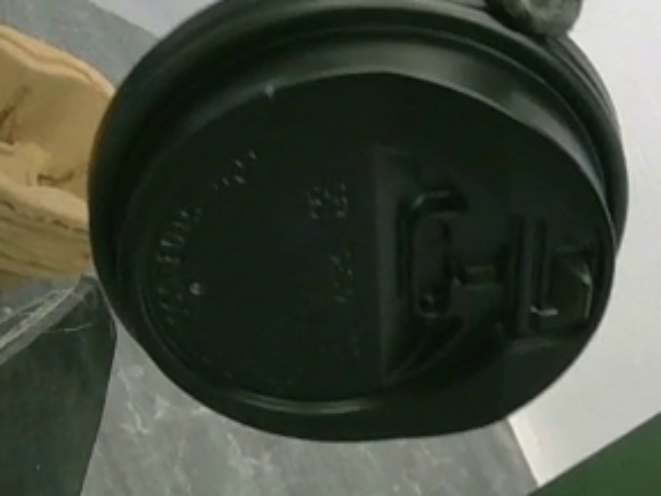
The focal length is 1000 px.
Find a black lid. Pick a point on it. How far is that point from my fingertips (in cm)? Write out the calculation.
Where the fingertips would meet: at (386, 301), depth ≈ 15.0 cm
Black lid: at (356, 164), depth ≈ 14.2 cm
Ahead = object depth − fingertip depth = 14.2 − 15.0 = -0.8 cm
Right of the fingertips ≈ -0.4 cm
Down from the fingertips ≈ -2.0 cm
Distance = √(ahead² + right² + down²) = √((-0.8)² + (-0.4)² + (-2.0)²) = 2.2 cm
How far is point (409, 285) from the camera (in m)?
0.155
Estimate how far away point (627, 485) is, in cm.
50.8
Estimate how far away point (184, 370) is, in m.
0.164
